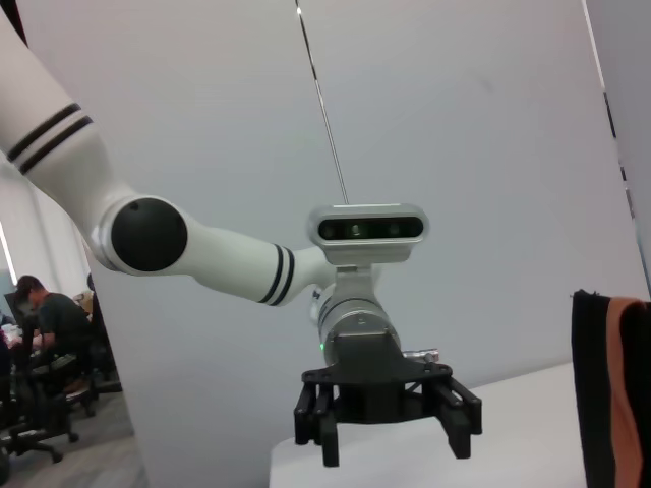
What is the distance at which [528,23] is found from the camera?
0.935m

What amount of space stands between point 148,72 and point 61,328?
4.534m

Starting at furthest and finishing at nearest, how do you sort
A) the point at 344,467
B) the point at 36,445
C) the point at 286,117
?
the point at 36,445 > the point at 286,117 > the point at 344,467

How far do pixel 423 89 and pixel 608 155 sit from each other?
0.991 feet

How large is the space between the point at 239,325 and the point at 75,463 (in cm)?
335.2

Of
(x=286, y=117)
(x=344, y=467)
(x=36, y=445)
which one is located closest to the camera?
(x=344, y=467)

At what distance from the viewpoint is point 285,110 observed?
3.030 feet

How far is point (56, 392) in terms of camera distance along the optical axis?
4.794 meters

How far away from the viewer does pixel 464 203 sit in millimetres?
943

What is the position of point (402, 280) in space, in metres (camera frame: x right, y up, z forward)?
(0.107, -0.053, 0.944)

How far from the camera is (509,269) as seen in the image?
0.952 meters

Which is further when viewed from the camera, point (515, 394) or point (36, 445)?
point (36, 445)

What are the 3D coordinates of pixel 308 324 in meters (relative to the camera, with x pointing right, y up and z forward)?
(-0.036, -0.121, 0.941)

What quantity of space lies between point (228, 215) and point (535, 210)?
1.539ft

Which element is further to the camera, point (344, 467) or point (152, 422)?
point (152, 422)

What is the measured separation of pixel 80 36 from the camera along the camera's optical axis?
35.55 inches

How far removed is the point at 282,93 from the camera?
922 millimetres

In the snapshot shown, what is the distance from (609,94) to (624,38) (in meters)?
0.084

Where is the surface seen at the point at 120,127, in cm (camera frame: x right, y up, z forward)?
(-31.2, 17.4, 91.2)

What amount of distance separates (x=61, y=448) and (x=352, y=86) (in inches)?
159.18

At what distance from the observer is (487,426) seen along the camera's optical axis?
2.543ft

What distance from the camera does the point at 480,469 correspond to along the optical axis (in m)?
0.664

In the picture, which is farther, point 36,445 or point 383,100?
point 36,445
